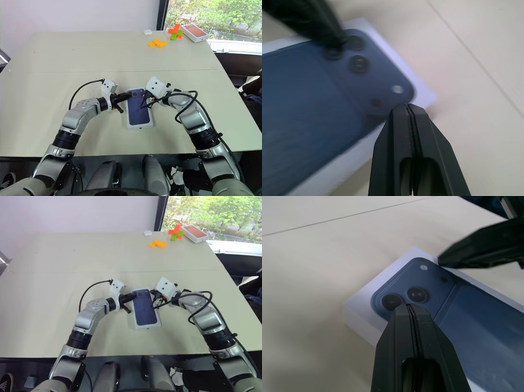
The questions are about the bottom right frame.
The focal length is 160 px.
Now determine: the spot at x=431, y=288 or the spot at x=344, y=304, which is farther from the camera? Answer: The spot at x=431, y=288
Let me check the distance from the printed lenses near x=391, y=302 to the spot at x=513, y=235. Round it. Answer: ~9 cm
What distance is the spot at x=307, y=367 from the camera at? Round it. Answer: ~9 cm
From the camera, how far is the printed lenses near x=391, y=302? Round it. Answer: ~11 cm
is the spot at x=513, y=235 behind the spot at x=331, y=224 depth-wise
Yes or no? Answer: No
